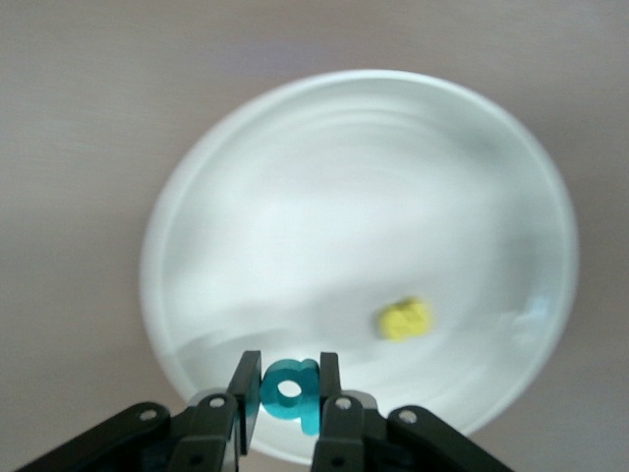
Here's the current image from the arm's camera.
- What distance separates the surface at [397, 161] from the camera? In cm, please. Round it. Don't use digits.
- Eighteen centimetres.
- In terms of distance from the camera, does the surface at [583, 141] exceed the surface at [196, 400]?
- Yes.
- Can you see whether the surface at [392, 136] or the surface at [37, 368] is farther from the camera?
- The surface at [37, 368].
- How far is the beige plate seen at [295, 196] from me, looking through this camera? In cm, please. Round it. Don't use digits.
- Eighteen centimetres.
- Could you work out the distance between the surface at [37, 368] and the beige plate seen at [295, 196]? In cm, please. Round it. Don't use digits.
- Seventeen centimetres.
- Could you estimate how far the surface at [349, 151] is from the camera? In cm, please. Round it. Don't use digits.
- Eighteen centimetres.
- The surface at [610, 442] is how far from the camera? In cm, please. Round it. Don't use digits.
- Twenty-four centimetres.
